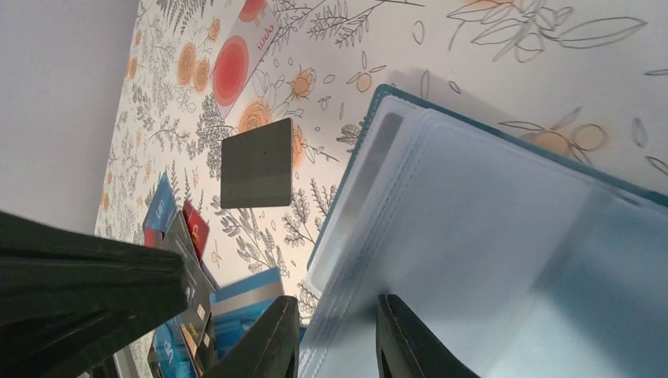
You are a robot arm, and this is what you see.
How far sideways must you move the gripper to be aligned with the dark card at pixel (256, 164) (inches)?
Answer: Left: 2.3 in
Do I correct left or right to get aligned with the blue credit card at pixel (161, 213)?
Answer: Left
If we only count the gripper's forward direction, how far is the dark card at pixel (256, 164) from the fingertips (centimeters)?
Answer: Approximately 14.1 cm
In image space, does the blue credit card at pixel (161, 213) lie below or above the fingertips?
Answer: Above
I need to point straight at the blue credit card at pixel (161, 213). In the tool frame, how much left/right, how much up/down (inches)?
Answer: Left: 7.4 in, down: 3.8 in
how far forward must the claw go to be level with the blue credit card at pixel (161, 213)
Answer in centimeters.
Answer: Approximately 22.5 cm
